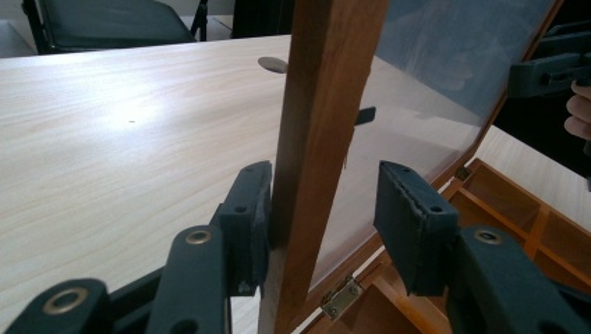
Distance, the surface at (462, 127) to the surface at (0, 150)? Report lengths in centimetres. 32.8 cm
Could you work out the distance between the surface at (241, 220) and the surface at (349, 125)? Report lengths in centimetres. 3.3 cm
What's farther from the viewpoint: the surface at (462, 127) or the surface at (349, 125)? the surface at (462, 127)
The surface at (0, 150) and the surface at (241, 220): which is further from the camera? the surface at (0, 150)
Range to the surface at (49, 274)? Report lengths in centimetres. 16.4 cm
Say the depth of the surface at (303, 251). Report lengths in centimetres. 8.4 cm
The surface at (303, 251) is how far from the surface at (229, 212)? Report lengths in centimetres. 2.6 cm
